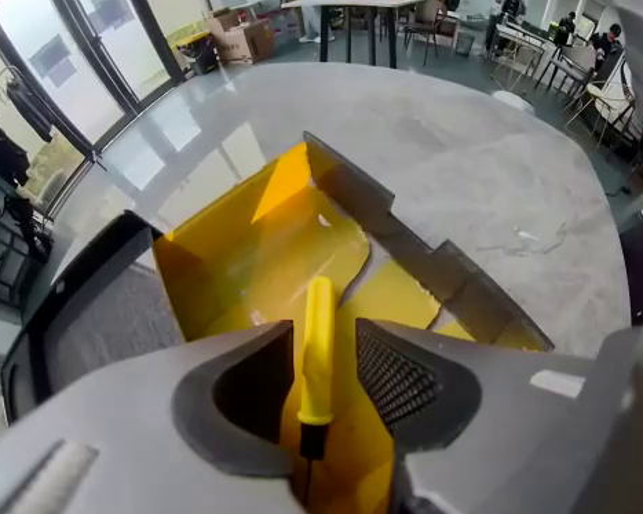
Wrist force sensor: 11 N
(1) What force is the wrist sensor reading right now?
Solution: The wrist sensor is reading 11 N.
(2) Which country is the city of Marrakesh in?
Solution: Morocco
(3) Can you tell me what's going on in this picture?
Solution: A gripper holds a tool with a bright handle above an open container on a table, with chairs, desks and people in the room behind.
(4) Which is further into the scene, the spot at <347, 120> or the spot at <251, 42>?
Solution: The spot at <251, 42> is deeper.
(5) Which is the closer of the two, the spot at <369, 269> or the spot at <327, 42>?
Solution: The spot at <369, 269> is closer to the camera.
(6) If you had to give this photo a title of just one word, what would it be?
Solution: Grasp
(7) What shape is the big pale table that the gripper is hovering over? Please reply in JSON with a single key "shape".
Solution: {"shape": "round"}
(8) Camera distance of the yellow tray at pixel <243, 268>, in m?
Solution: 0.148m.
